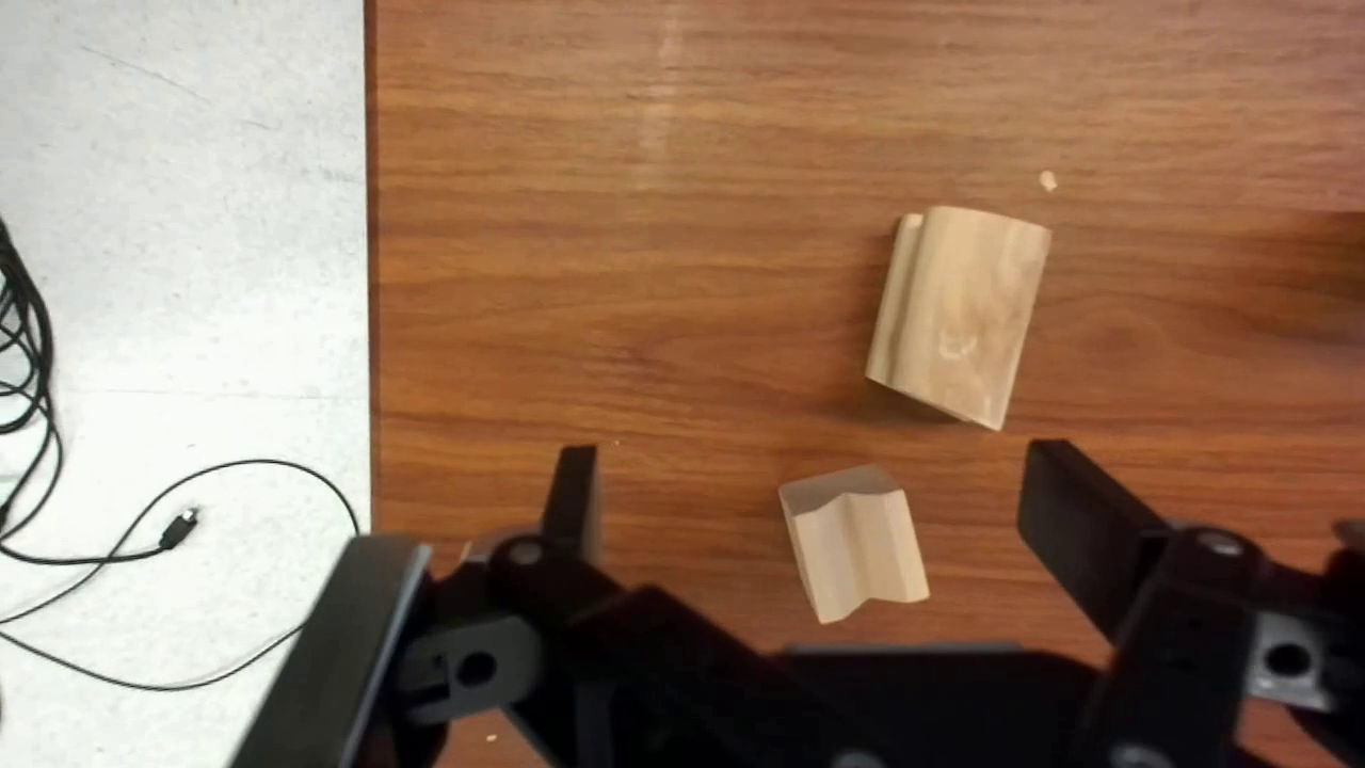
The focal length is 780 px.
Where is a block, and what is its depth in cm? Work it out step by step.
Pixel: (968, 254)
Edge pixels: (931, 404), (980, 211)
Size in pixels = √((980 - 931)² + (404 - 211)²) = 199 px
Real size ≈ 4.8 cm
Distance from the camera = focal length · real size / size in pixels = 780 · 4.8 / 199 = 18.8 cm
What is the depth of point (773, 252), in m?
0.217
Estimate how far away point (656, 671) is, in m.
0.082
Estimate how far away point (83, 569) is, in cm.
96.0
